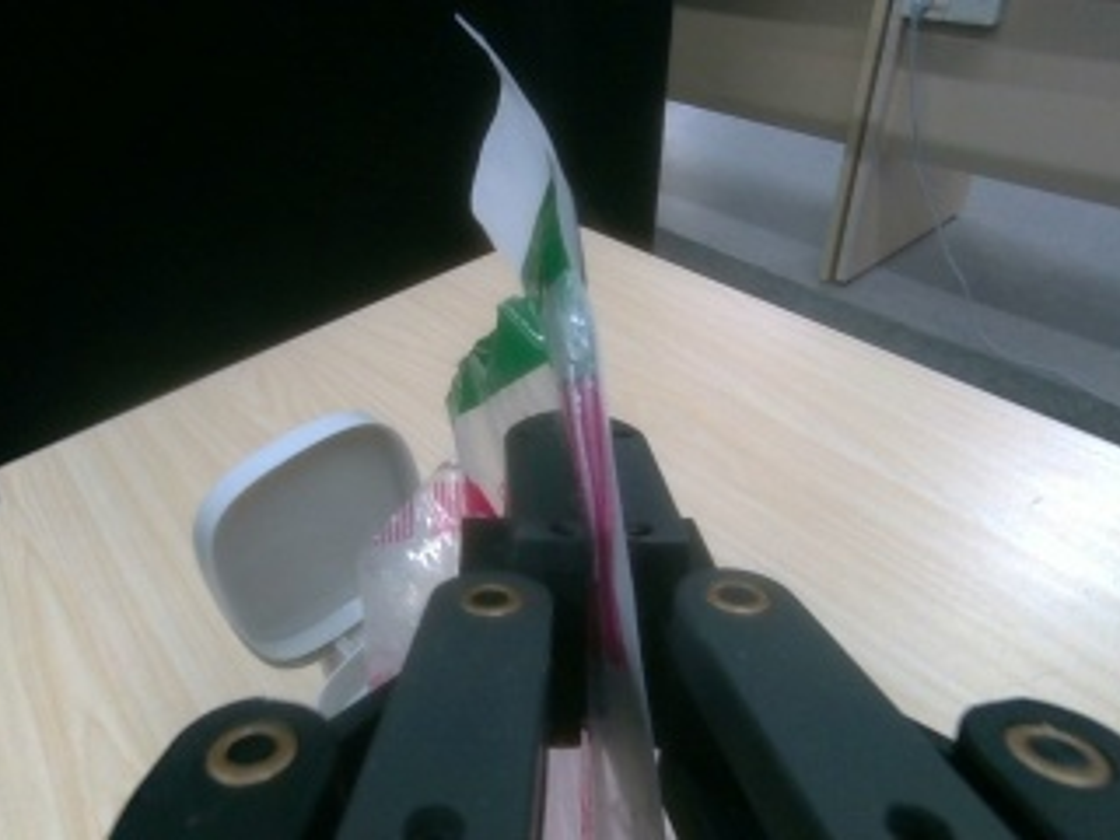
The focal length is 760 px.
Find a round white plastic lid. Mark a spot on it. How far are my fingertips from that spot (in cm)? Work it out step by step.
Where the fingertips would meet: at (555, 464), depth ≈ 11.2 cm
Round white plastic lid: at (292, 512), depth ≈ 23.2 cm
Forward = object depth − fingertip depth = 23.2 − 11.2 = 12.0 cm
Right of the fingertips ≈ -7.1 cm
Down from the fingertips ≈ 2.2 cm
Straight-line distance = √(forward² + right² + down²) = √(12.0² + (-7.1)² + 2.2²) = 14.1 cm
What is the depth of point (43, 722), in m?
0.36
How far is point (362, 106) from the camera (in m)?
1.06
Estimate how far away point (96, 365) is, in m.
1.06
